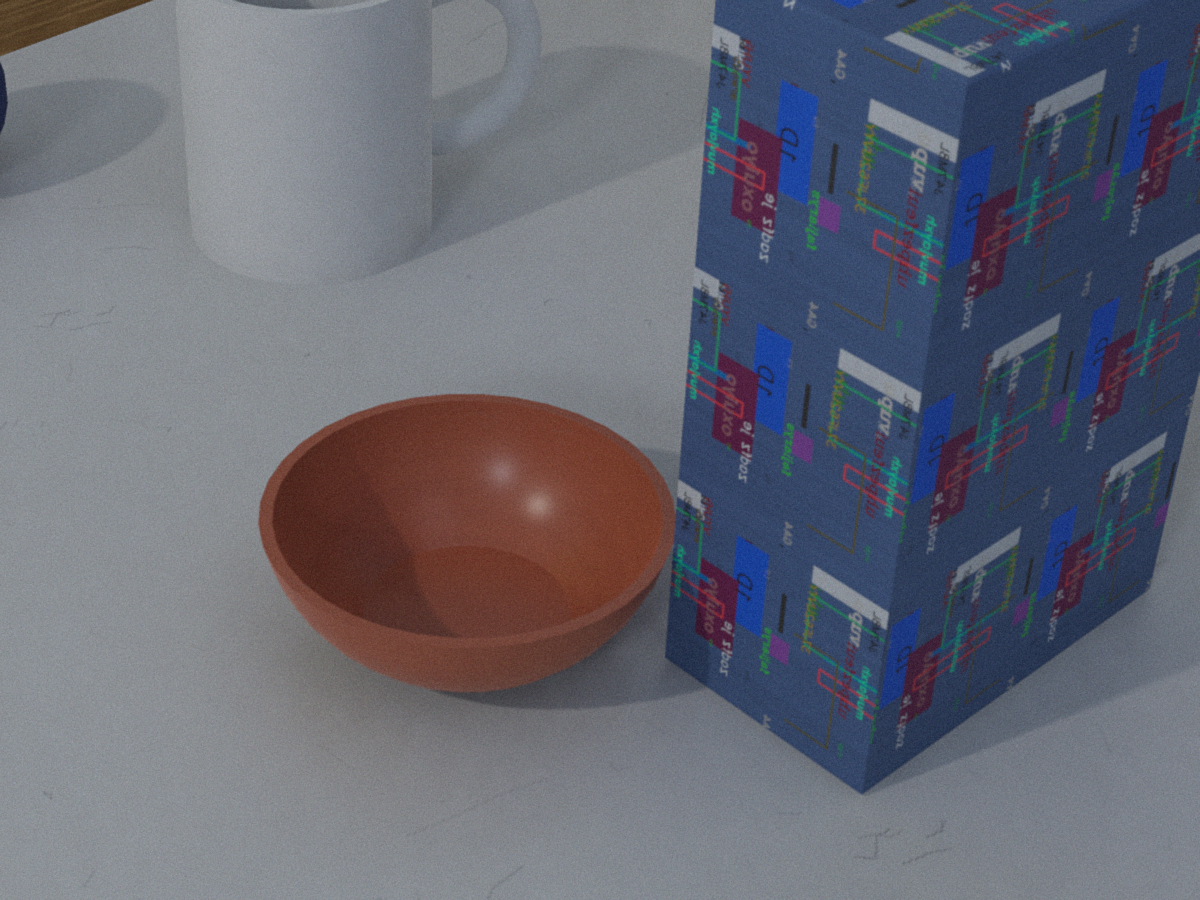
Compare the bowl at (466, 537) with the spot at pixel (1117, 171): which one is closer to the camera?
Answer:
spot at pixel (1117, 171)
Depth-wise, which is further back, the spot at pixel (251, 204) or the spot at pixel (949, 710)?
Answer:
spot at pixel (251, 204)
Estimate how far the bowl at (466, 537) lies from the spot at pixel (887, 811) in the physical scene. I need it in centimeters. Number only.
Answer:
12.3
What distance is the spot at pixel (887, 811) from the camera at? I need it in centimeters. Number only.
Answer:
49.0
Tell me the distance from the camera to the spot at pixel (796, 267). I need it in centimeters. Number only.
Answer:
44.4
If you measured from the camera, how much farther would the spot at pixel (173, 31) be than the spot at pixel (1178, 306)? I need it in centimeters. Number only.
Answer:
27.8
